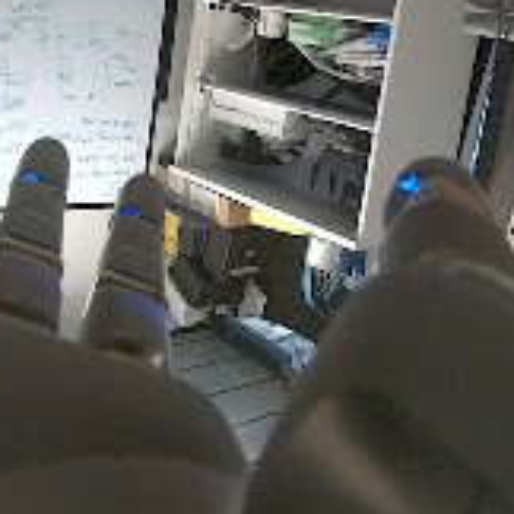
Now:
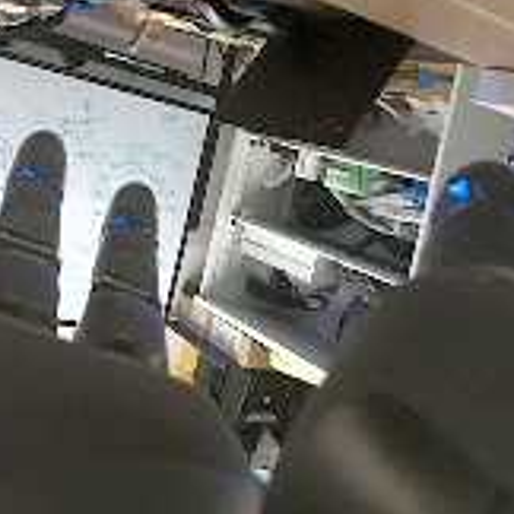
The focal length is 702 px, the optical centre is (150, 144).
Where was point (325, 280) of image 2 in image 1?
[296, 135]
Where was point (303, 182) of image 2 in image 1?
[266, 40]
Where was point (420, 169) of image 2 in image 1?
[382, 12]
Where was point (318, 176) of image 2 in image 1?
[281, 32]
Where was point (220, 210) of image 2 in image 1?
[187, 79]
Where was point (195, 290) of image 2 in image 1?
[169, 159]
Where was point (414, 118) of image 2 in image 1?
out of view
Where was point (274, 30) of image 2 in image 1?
out of view
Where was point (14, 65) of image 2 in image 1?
out of view
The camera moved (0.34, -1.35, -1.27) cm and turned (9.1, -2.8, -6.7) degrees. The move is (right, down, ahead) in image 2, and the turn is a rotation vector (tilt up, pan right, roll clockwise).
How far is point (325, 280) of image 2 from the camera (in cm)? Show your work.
In image 1: (296, 135)
Lens distortion: small, but non-square pixels can throw off triangulation
Depth ≈ 257.4 cm
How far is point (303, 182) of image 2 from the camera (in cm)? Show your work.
In image 1: (266, 40)
Lens distortion: small, but non-square pixels can throw off triangulation
Depth ≈ 290.8 cm
